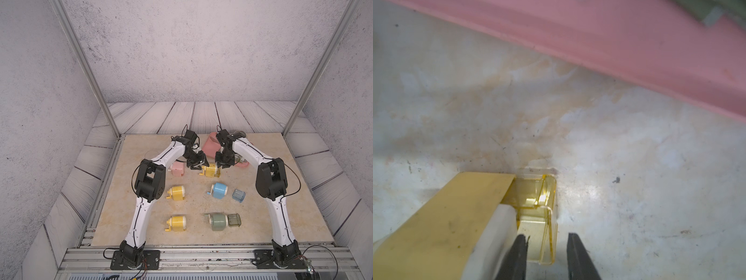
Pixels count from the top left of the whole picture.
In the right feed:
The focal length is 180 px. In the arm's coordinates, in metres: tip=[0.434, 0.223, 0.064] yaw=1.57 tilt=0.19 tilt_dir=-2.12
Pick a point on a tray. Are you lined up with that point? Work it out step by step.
Tray: pixel (539, 195)
Going straight down, the gripper lands at: (560, 178)
Error right in the picture ≈ -0.014 m
Error up in the picture ≈ -0.007 m
Picture right, in the arm's axes = (cos(yaw), sin(yaw)) = (cos(1.57), sin(1.57)) = (0.001, 1.000)
Picture up, in the arm's axes = (-sin(yaw), cos(yaw)) = (-1.000, 0.001)
Move = error right × picture right + error up × picture up = -0.014 × (0.001, 1.000) + (-0.007) × (-1.000, 0.001) = (0.007, -0.014) m
Target = tip + move = (0.434, 0.223) + (0.007, -0.014) = (0.441, 0.209) m
Distance to move = √(0.007² + (-0.014)²) = 0.016 m
Lined up (within 0.02 m)? 0.016 < 0.02, so yes
